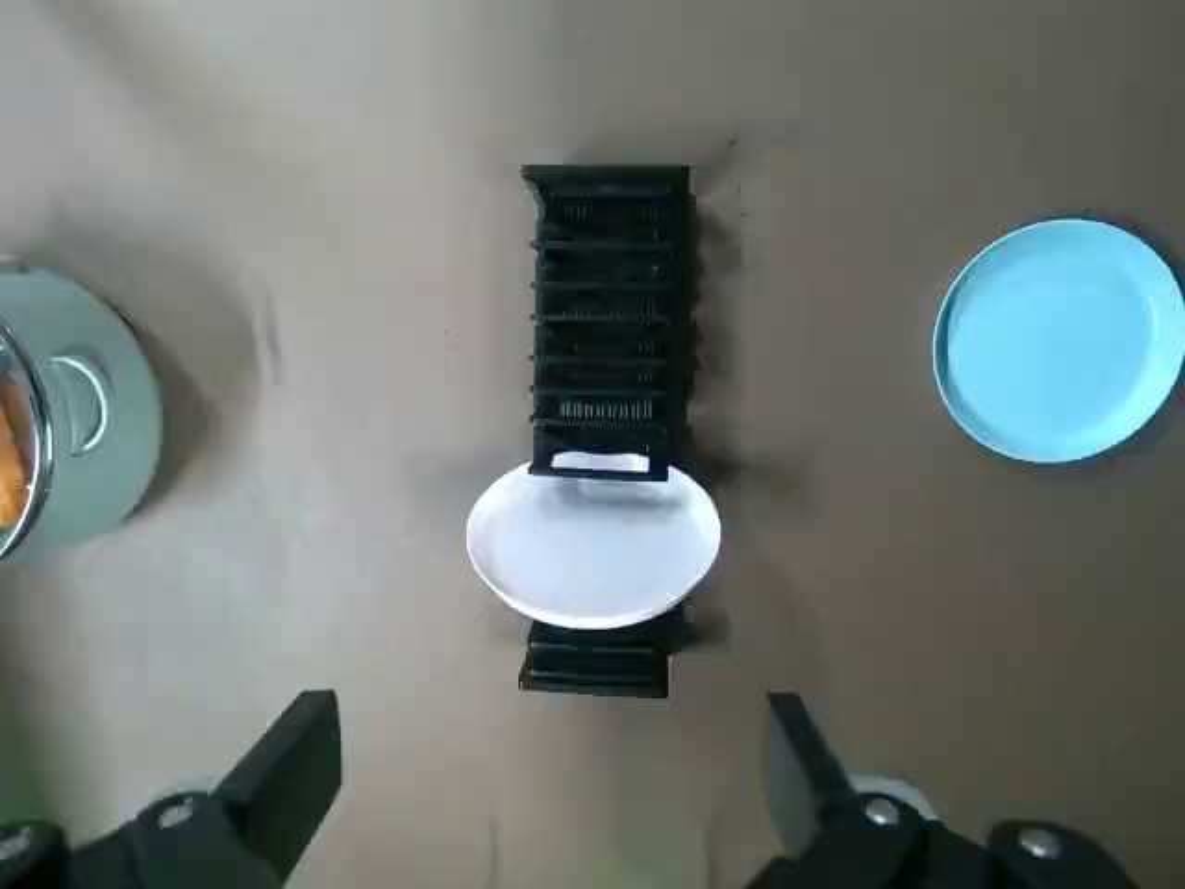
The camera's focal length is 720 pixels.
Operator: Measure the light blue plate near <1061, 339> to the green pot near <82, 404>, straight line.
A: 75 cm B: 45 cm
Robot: A
